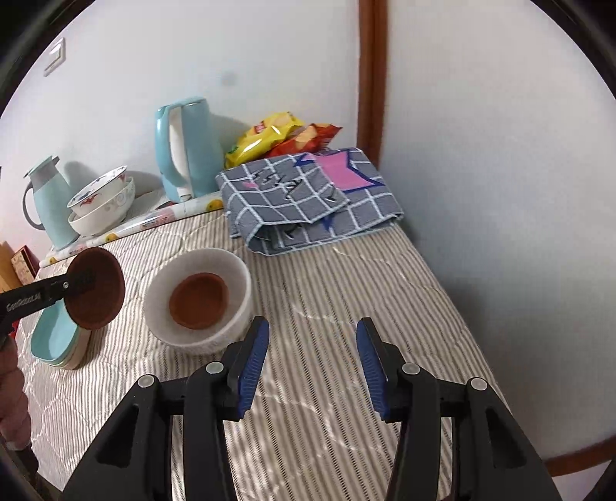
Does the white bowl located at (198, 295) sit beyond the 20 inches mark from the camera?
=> no
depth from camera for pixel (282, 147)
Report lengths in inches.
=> 16.7 inches
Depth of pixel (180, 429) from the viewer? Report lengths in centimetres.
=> 16.7 centimetres
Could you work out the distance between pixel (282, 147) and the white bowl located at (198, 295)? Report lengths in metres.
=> 0.328 metres
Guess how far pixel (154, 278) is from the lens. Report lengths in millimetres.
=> 223 millimetres
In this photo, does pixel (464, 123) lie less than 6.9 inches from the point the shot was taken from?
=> no
